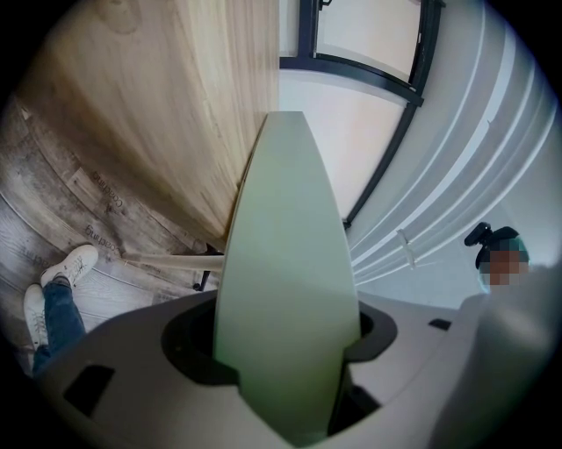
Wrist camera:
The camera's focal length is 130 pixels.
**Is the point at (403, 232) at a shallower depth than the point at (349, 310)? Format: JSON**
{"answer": false}

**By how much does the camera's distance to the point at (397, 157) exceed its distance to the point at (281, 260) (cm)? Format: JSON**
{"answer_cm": 77.9}

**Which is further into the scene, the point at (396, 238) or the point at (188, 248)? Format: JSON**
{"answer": "point at (396, 238)"}

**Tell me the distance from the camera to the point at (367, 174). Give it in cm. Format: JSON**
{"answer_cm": 114.7}

